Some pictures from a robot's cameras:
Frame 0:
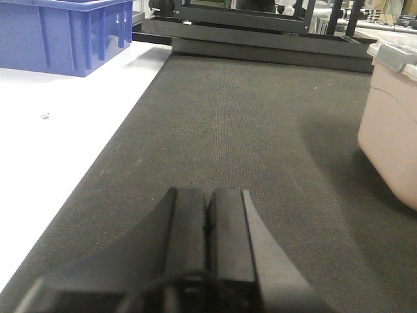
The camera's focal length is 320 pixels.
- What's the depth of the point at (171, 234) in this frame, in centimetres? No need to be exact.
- roughly 8 centimetres
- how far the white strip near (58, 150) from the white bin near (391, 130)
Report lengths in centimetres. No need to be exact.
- roughly 41 centimetres
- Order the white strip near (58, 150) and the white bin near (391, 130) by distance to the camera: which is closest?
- the white bin
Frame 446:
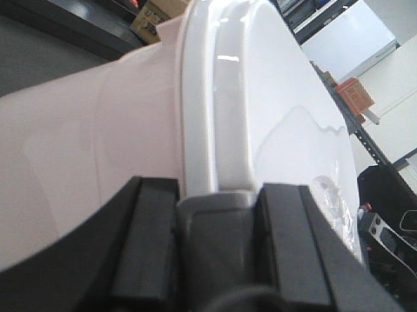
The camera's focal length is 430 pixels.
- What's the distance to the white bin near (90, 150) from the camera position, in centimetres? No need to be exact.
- roughly 15 centimetres
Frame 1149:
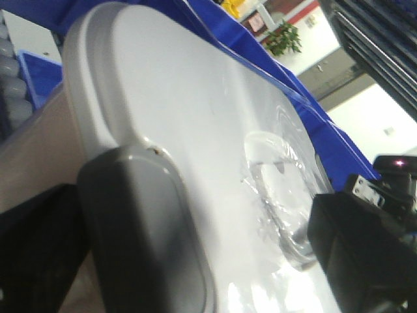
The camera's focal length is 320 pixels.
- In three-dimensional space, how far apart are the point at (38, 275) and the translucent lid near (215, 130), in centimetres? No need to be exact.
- roughly 11 centimetres
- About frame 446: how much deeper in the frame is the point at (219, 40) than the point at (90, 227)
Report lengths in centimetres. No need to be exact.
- roughly 4 centimetres
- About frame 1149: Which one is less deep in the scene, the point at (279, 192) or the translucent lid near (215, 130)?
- the translucent lid near (215, 130)
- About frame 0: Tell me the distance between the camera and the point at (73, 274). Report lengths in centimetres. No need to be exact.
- roughly 6 centimetres
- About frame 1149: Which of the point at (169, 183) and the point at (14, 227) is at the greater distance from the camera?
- the point at (169, 183)
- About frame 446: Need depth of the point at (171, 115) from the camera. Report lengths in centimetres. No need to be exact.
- roughly 13 centimetres
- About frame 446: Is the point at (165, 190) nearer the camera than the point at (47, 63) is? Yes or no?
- yes
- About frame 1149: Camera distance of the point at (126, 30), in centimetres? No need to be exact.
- roughly 13 centimetres
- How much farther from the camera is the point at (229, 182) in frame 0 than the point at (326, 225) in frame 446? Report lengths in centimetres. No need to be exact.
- 28 centimetres
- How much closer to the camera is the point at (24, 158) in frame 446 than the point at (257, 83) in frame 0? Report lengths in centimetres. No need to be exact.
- 60 centimetres
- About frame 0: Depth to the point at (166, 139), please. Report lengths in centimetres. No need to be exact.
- roughly 47 centimetres
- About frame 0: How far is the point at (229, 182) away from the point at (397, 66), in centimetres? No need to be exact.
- roughly 23 centimetres
